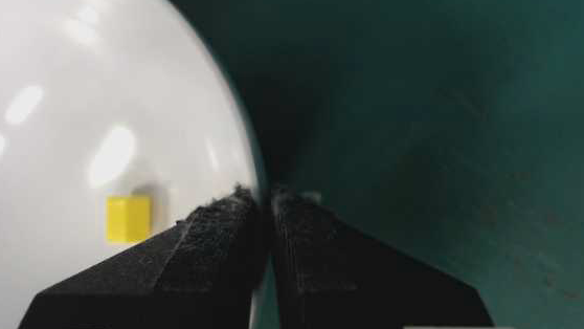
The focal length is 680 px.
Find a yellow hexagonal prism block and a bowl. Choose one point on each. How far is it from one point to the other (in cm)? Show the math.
Yellow hexagonal prism block: pixel (127, 216), depth ≈ 21.7 cm
Bowl: pixel (39, 45), depth ≈ 21.4 cm
Gap across the image ≈ 6.0 cm
Depth gap = 21.7 - 21.4 = 0.3 cm
Total distance = sqrt(gap across the image^2 + depth gap^2) = sqrt(6.0^2 + 0.3^2) = 6.0 cm
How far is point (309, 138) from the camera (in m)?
0.231
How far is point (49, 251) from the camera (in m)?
0.237
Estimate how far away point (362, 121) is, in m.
0.225
